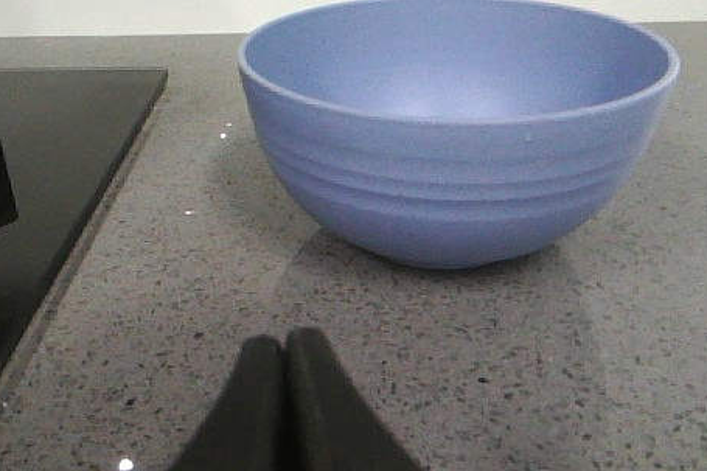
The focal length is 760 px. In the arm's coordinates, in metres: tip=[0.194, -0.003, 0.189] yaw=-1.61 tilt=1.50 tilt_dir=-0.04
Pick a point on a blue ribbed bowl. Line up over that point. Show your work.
Blue ribbed bowl: at (462, 123)
Spot straight below the gripper: below the picture
Error right in the picture ≈ 0.049 m
Error up in the picture ≈ 0.099 m
Picture right, in the arm's axes = (cos(yaw), sin(yaw)) = (cos(-1.61), sin(-1.61)) = (-0.039, -0.999)
Picture up, in the arm's axes = (-sin(yaw), cos(yaw)) = (0.999, -0.039)
Move = error right × picture right + error up × picture up = 0.049 × (-0.039, -0.999) + 0.099 × (0.999, -0.039) = (0.097, -0.053) m
Goal = tip + move = (0.194, -0.003) + (0.097, -0.053) = (0.291, -0.056) m
Distance to move = √(0.097² + (-0.053)²) = 0.111 m
Lined up already (within 0.02 m)? 0.111 ≥ 0.02, so no
